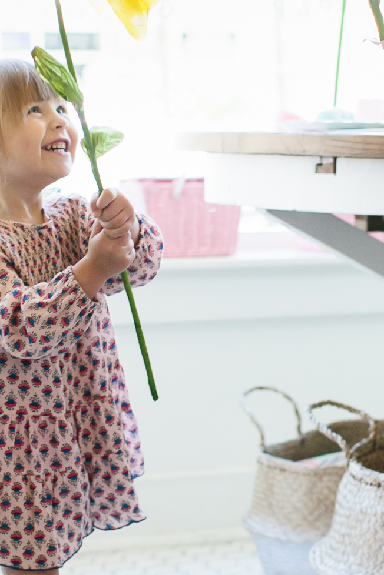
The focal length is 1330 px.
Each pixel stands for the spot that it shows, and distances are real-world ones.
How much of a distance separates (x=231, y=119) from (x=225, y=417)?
0.68 metres

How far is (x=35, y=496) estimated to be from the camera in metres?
1.68

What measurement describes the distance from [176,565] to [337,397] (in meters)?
0.53

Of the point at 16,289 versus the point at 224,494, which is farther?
the point at 224,494

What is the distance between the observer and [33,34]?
2913mm

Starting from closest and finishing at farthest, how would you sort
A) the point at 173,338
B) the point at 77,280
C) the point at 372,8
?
the point at 372,8 < the point at 77,280 < the point at 173,338

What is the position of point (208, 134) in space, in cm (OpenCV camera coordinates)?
(2, -23, 196)

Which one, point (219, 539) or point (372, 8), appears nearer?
point (372, 8)

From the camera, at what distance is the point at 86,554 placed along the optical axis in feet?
9.09

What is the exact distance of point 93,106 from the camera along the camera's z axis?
9.71 ft

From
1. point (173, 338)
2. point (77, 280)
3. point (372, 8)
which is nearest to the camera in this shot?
point (372, 8)

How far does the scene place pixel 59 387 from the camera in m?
1.71

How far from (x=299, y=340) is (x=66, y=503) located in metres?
1.28

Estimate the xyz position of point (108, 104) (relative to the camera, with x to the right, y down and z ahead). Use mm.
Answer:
(-187, -410, 2965)

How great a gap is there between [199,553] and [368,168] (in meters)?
1.29

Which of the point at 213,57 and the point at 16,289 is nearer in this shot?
the point at 16,289

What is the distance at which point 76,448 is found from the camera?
1.72 metres

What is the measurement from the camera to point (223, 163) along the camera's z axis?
6.42 feet

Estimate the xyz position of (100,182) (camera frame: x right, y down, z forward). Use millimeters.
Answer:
(-86, -99, 1250)

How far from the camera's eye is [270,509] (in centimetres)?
232

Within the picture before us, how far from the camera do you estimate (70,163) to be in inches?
67.4

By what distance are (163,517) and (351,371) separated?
1.70ft

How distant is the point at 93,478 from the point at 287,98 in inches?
58.0
